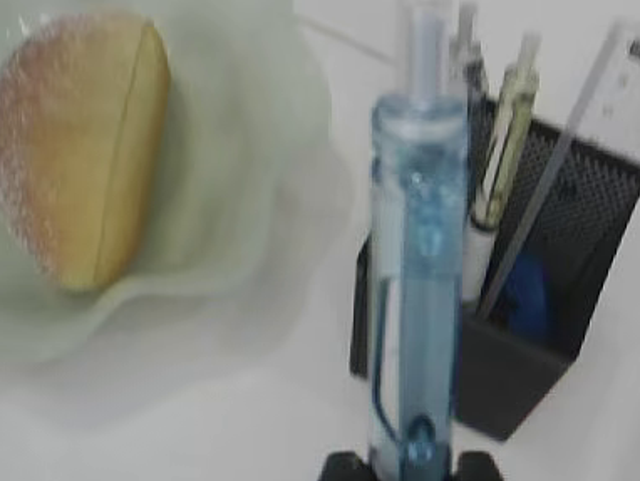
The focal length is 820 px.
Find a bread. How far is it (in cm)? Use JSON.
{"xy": [79, 96], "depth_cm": 30.9}
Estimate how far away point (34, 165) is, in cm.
29.9
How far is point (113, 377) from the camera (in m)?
0.335
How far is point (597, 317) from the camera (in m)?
0.362
